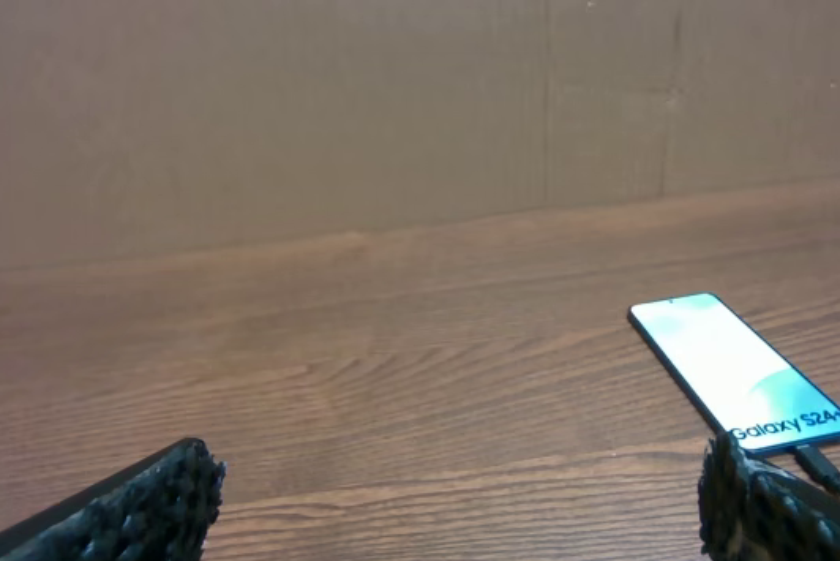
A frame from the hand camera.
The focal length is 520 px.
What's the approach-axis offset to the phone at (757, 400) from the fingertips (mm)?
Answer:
184 mm along the approach axis.
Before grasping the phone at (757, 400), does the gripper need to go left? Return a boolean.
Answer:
False
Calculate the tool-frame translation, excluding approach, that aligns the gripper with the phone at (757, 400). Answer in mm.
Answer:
Move the gripper 182 mm to the right and 133 mm down.
